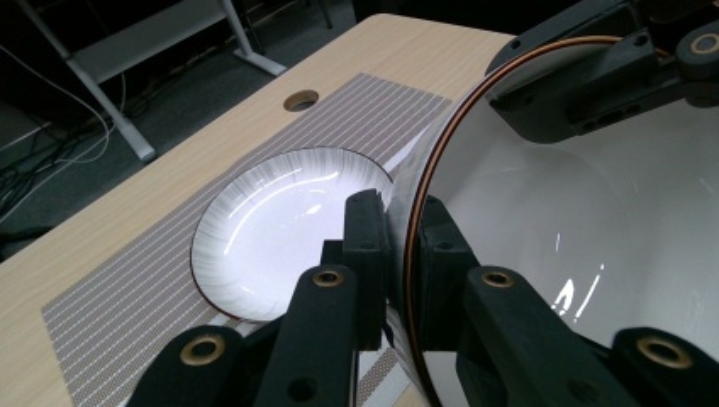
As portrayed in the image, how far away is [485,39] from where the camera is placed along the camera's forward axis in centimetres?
50.1

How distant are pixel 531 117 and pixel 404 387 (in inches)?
7.75

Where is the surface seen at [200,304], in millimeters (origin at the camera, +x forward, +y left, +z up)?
(312, 135, -86)

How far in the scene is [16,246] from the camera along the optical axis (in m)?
1.387

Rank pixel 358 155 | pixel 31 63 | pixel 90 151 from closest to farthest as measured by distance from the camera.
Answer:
pixel 358 155
pixel 31 63
pixel 90 151

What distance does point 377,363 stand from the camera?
251mm

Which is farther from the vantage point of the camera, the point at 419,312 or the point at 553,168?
the point at 553,168

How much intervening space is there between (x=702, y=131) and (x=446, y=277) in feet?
0.383

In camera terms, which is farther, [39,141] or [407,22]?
[39,141]

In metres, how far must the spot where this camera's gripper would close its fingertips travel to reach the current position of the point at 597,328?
0.091

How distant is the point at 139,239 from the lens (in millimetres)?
379

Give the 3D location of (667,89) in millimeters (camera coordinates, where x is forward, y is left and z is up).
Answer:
(87, -73, 27)

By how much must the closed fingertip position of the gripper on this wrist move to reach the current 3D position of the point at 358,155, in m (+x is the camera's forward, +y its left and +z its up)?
(0.233, 0.010, 0.053)

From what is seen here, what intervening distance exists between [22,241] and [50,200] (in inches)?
8.73

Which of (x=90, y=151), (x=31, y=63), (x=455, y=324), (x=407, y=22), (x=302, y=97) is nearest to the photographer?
(x=455, y=324)

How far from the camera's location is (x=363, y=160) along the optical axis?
343 millimetres

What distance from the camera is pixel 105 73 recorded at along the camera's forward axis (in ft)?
5.304

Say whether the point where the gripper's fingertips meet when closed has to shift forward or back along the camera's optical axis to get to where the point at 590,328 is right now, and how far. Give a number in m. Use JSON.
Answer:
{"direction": "forward", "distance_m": 0.022}

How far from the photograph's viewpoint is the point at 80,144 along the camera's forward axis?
1806mm

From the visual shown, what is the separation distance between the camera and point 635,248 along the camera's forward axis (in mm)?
145

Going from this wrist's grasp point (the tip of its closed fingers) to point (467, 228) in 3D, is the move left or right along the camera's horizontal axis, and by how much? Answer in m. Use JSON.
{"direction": "right", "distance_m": 0.033}

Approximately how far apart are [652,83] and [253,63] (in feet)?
7.087

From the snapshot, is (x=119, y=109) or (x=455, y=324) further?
(x=119, y=109)

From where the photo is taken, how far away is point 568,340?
52mm

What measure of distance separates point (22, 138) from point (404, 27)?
2082 millimetres

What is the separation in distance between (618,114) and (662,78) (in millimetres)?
12

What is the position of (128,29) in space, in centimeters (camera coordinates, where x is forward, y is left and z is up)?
(161.9, 102.6, 77.2)
